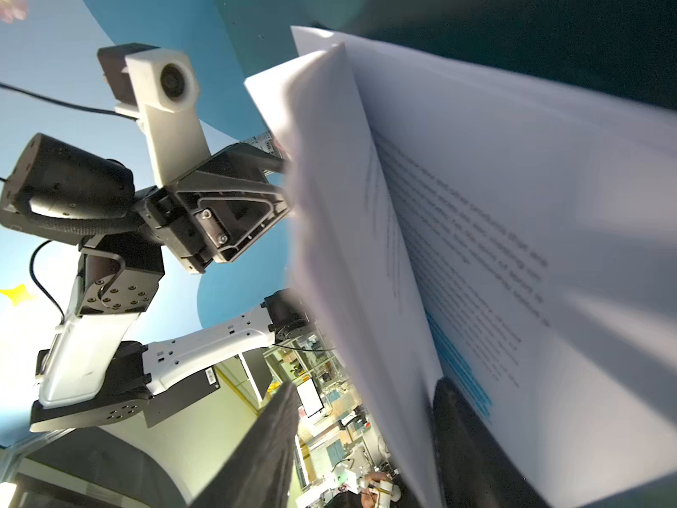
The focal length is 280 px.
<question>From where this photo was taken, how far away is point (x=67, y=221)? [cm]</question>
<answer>Around 24.0 centimetres.</answer>
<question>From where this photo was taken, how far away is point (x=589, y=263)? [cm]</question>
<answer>Around 6.1 centimetres.</answer>
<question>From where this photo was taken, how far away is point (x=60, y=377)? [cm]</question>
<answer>Around 39.4 centimetres.</answer>
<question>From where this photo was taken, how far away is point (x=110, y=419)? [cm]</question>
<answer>Around 46.5 centimetres.</answer>
